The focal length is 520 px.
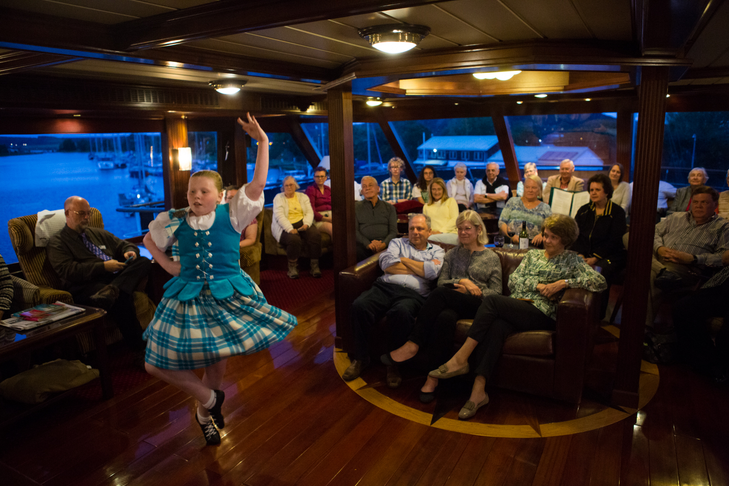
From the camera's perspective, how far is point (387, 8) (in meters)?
1.83

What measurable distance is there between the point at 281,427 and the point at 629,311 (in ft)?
7.12

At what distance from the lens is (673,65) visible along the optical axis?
2.69 meters

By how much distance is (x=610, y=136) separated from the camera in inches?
280

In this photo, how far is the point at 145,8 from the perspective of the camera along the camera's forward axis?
2.10 metres

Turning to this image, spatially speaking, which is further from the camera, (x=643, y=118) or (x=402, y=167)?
(x=402, y=167)

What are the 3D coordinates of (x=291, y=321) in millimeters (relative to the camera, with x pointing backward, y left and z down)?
(-2691, 378, 407)

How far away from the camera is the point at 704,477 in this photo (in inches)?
98.7

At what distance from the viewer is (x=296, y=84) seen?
4.98 metres

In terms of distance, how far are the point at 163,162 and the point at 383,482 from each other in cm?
534

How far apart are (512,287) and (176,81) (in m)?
3.39

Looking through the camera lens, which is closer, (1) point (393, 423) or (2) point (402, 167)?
(1) point (393, 423)

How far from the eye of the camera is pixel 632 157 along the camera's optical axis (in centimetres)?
706

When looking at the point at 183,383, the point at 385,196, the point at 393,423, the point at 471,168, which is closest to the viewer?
the point at 183,383

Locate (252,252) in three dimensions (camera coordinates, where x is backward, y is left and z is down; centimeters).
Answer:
(-514, 111, 10)

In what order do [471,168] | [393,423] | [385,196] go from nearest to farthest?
[393,423]
[385,196]
[471,168]

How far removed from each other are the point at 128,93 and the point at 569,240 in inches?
153

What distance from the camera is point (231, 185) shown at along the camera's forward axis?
5762 mm

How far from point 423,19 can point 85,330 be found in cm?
274

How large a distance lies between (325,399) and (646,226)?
2.19 m

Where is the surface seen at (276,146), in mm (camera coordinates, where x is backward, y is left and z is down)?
(-8556, 1460, -1594)

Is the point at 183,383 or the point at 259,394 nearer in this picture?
the point at 183,383

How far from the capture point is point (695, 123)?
6.61 m
